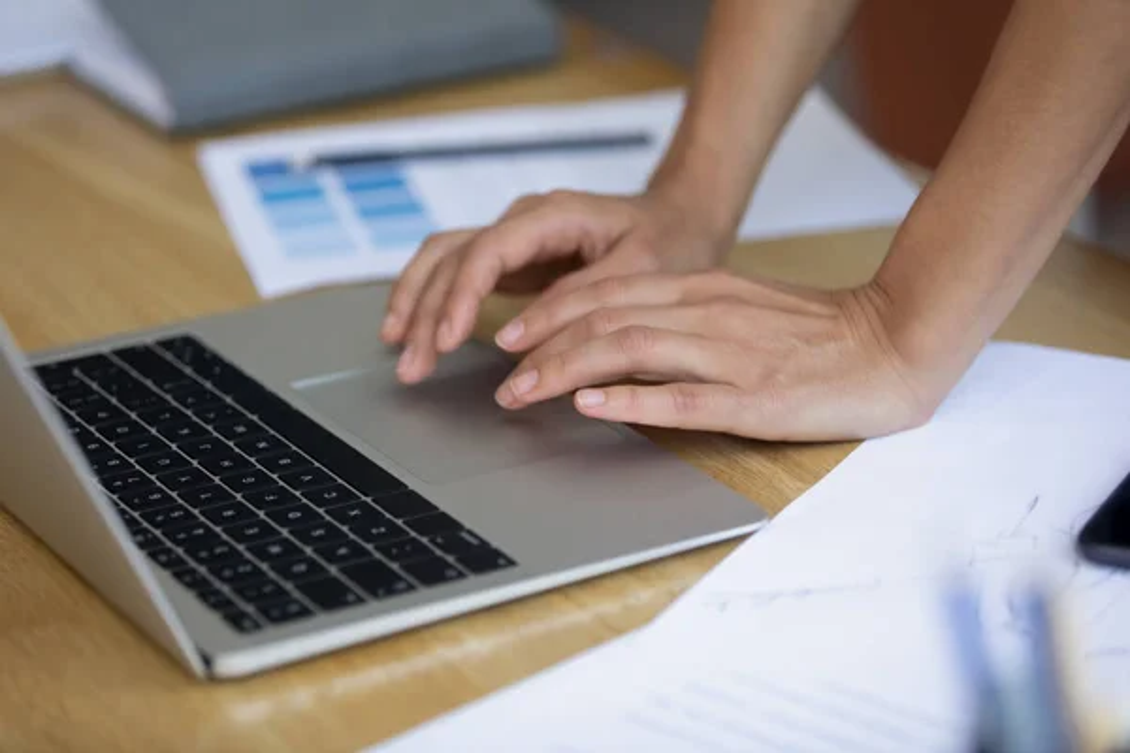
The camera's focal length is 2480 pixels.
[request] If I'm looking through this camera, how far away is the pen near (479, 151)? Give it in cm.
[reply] 105.7 cm.
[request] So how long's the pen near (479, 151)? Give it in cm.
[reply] 15.2 cm.
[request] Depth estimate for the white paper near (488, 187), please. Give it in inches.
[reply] 40.3 in.
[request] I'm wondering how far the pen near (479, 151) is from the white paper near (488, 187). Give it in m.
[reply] 0.037 m.
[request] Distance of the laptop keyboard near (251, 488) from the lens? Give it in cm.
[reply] 75.3 cm.
